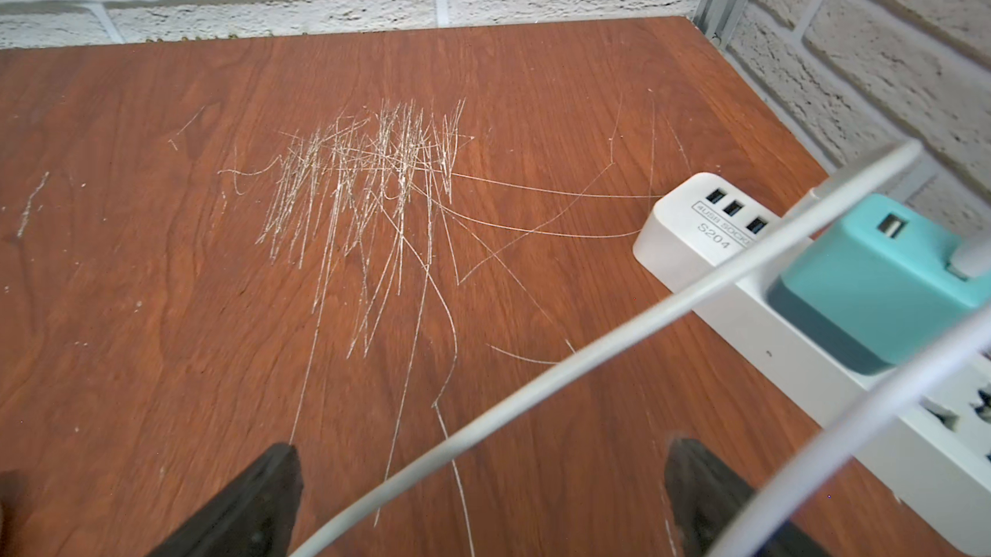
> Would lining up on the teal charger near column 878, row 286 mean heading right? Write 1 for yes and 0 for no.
1
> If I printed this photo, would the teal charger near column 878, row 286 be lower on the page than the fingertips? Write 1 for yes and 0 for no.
0.
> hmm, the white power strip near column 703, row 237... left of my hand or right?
Right for the white power strip near column 703, row 237.
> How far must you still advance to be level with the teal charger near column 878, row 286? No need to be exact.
Estimated 5 cm.
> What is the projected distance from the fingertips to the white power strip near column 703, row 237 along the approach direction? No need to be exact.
Roughly 11 cm.
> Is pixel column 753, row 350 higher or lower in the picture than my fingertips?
In the picture, pixel column 753, row 350 appears higher than the fingertips.
